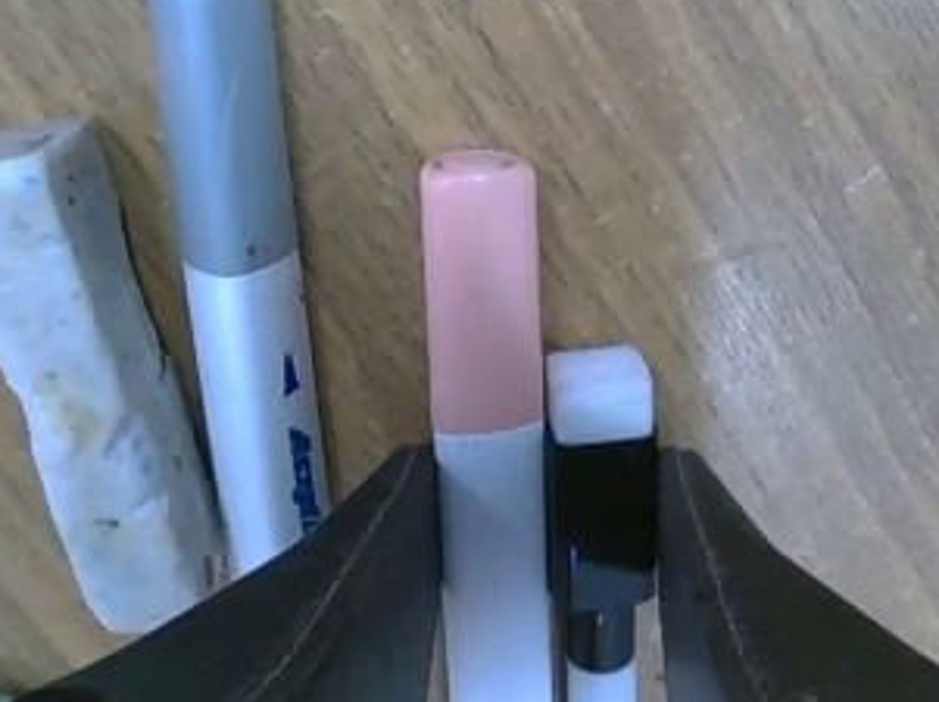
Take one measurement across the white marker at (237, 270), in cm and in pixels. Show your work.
Actual size ≈ 1.2 cm
Edges: (184, 277), (298, 262)
Apparent size = √((298 − 184)² + (277 − 262)²) = 115 px
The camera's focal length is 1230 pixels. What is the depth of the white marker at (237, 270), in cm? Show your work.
Distance from the camera = focal length × actual size ÷ apparent size = 1230 × 1.2 ÷ 115 = 12.8 cm
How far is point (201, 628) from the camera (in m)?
0.09
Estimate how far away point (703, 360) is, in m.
0.15
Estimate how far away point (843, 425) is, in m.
0.16
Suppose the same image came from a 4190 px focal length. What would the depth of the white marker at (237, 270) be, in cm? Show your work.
Distance from the camera = focal length × actual size ÷ apparent size = 4190 × 1.2 ÷ 115 = 43.7 cm
